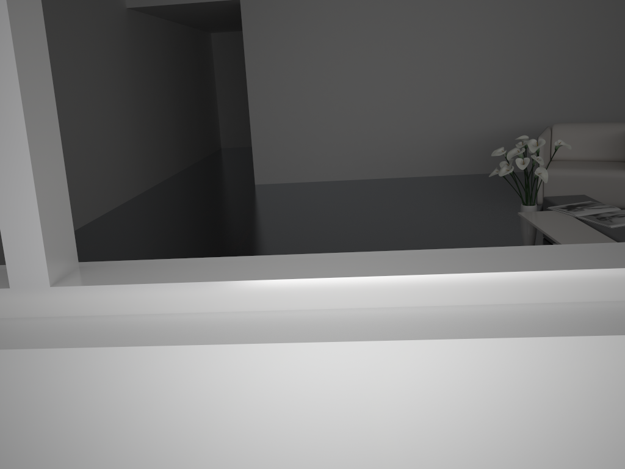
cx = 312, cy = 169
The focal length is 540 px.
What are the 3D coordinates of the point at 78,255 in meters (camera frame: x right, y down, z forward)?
(-1.88, 0.69, 4.32)

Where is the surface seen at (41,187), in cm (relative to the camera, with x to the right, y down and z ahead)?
(-51, 3, 101)

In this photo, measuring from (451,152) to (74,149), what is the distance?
4.23 metres

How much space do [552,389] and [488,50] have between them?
5578 millimetres

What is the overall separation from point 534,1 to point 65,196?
20.6ft

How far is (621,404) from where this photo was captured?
1.31m

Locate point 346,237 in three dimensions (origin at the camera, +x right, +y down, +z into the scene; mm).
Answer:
(274, 548, 4340)

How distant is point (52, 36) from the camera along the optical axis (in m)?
4.89

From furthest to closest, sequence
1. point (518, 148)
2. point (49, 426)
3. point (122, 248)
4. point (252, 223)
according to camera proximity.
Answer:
1. point (252, 223)
2. point (122, 248)
3. point (518, 148)
4. point (49, 426)

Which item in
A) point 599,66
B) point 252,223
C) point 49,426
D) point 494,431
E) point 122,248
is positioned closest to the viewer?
point 494,431

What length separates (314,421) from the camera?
1.38 m

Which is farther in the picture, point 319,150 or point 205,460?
point 319,150

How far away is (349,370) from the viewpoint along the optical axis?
1345 millimetres

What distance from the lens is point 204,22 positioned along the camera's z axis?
8.57 metres

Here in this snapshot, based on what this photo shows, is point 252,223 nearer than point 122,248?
No

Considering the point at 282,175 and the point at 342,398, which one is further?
the point at 282,175

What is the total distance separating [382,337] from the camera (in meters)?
0.87

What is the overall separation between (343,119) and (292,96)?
0.69 m

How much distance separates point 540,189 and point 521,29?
7.95 feet

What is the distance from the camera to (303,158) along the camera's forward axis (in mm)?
6712

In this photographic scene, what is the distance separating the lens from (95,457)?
56.7 inches

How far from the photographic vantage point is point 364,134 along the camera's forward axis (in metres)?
6.60

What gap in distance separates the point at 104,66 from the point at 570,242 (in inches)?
195
